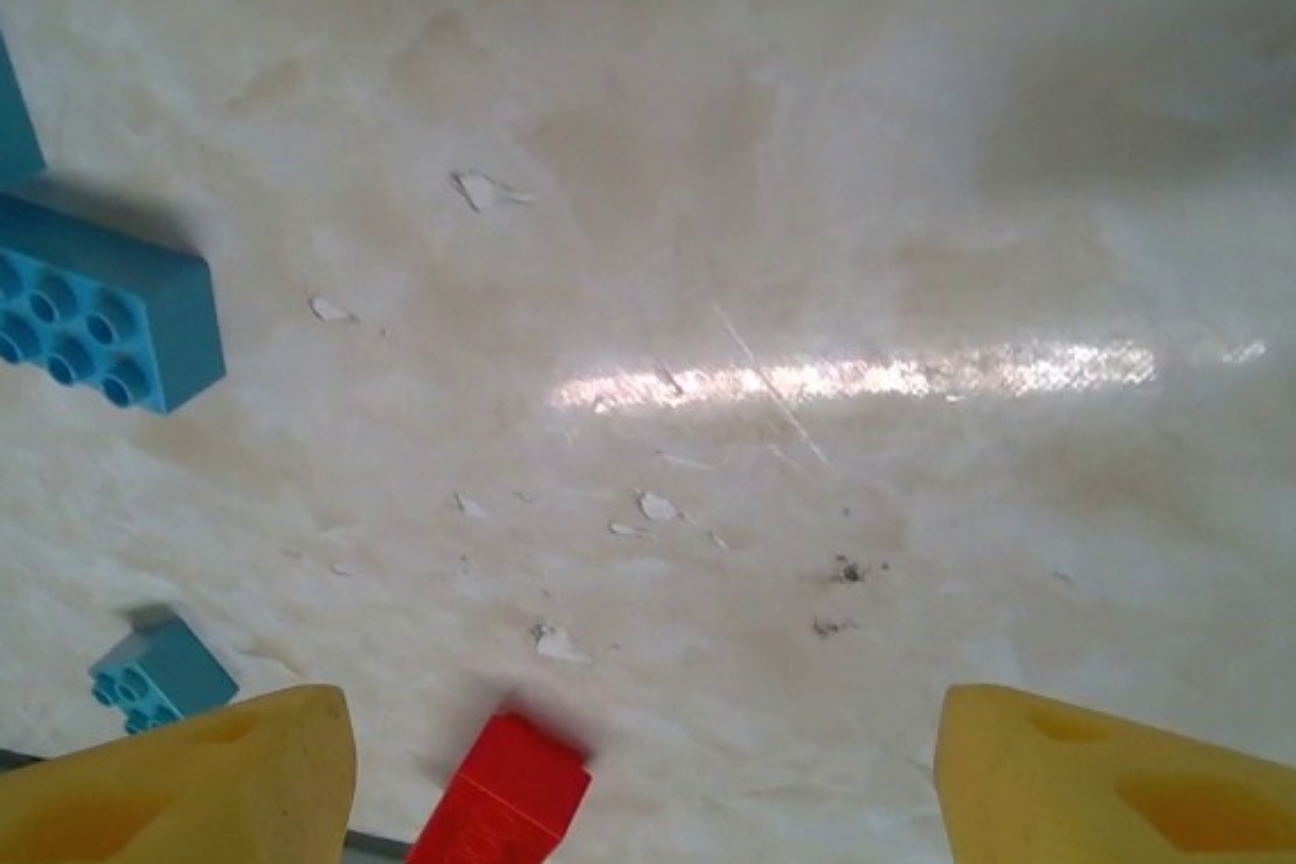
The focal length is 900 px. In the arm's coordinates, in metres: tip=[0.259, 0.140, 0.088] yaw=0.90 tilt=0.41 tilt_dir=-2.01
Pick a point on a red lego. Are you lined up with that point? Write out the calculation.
Red lego: at (503, 810)
Where the gripper would land: (820, 371)
Gap right in the image ≈ -0.062 m
Gap up in the image ≈ -0.130 m
Image right, in the arm's axes = (cos(yaw), sin(yaw)) = (cos(0.90), sin(0.90)) = (0.622, 0.783)
Image up, in the arm's axes = (-sin(yaw), cos(yaw)) = (-0.783, 0.622)
Move = gap right × image right + gap up × image up = -0.062 × (0.622, 0.783) + (-0.130) × (-0.783, 0.622) = (0.063, -0.129) m
Target = tip + move = (0.259, 0.140) + (0.063, -0.129) = (0.322, 0.011) m
Distance to move = √(0.063² + (-0.129)²) = 0.144 m
Lined up (within 0.02 m)? 0.144 ≥ 0.02, so no
